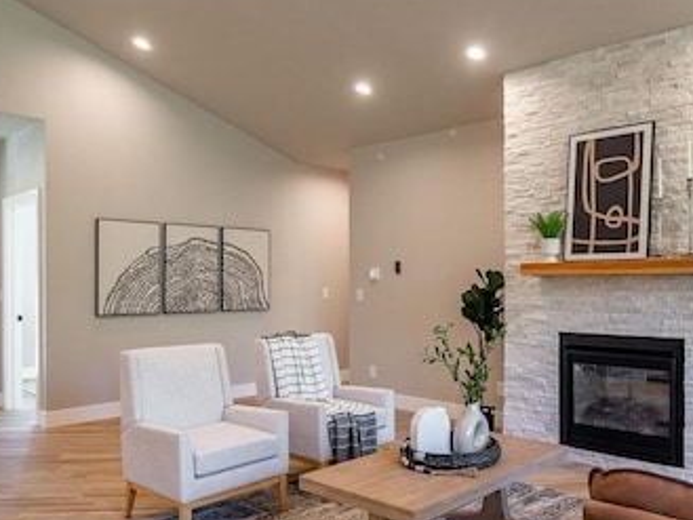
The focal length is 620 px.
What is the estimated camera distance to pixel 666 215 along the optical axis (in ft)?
12.5

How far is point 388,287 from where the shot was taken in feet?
20.8

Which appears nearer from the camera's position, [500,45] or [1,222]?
[500,45]

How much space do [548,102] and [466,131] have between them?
51.8 inches

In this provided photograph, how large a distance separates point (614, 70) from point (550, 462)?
8.81 ft

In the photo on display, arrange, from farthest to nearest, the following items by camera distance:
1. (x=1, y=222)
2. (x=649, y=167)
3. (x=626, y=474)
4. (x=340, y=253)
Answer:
(x=340, y=253) > (x=1, y=222) > (x=649, y=167) > (x=626, y=474)

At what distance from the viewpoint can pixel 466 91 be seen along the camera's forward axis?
5088mm

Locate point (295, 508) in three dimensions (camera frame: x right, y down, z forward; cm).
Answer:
(-27, 140, 348)

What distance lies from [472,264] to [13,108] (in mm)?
4080

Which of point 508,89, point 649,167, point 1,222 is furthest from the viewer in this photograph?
point 1,222

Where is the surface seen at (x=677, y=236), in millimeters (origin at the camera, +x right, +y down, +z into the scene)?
(2087, -146, 3742)

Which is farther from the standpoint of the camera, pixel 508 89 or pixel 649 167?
pixel 508 89

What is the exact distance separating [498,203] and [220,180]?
9.84ft

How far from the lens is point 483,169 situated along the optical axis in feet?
18.2

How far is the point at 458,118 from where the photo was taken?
5.61 meters

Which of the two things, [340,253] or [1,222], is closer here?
[1,222]

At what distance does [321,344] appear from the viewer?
4.40 metres

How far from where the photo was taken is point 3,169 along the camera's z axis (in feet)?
21.4

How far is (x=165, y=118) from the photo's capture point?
6423 mm

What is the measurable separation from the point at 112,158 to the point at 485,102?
3432 millimetres

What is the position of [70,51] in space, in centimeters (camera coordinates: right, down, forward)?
(-237, -181, 584)

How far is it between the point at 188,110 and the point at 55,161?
143 cm

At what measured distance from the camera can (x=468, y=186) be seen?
5.65 metres
